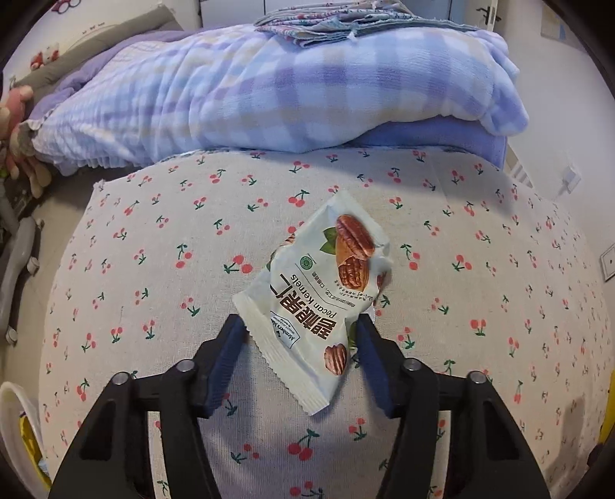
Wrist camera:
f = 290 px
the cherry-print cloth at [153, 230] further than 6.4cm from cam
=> yes
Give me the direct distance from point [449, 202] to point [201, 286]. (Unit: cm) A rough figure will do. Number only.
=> 20
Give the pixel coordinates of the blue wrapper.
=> blue wrapper not found
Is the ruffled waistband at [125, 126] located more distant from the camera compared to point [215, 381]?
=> not in frame
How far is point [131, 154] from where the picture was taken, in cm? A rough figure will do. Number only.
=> 29
